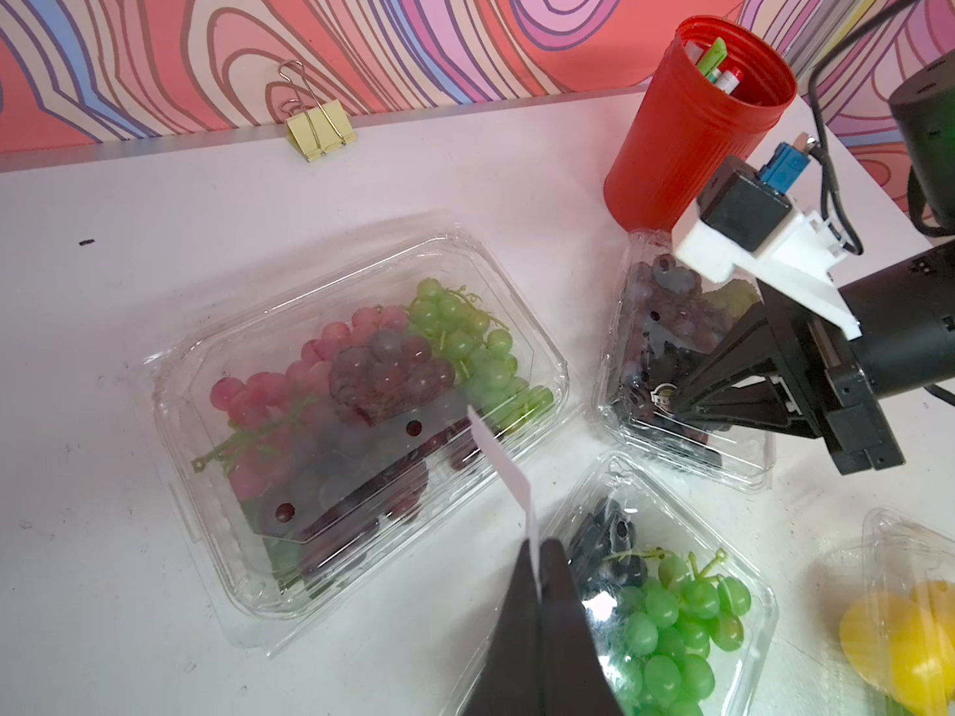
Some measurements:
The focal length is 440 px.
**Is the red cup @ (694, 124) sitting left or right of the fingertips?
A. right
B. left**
A.

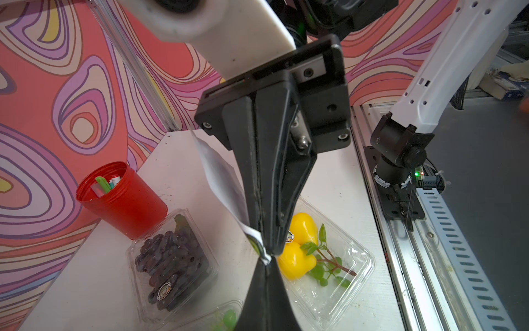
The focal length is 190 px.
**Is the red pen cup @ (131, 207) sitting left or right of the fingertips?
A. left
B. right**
A.

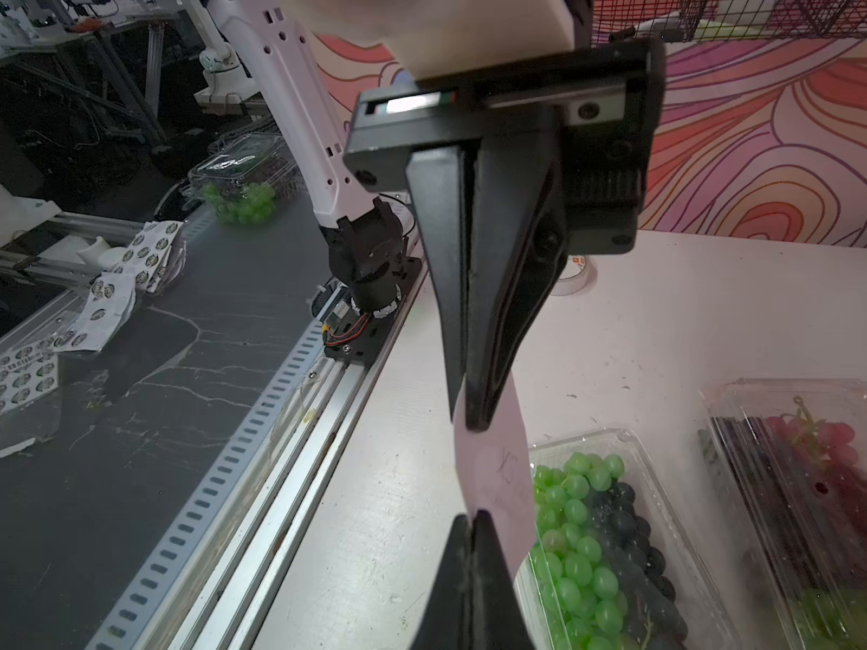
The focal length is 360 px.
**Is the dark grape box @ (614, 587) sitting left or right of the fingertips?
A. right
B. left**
A.

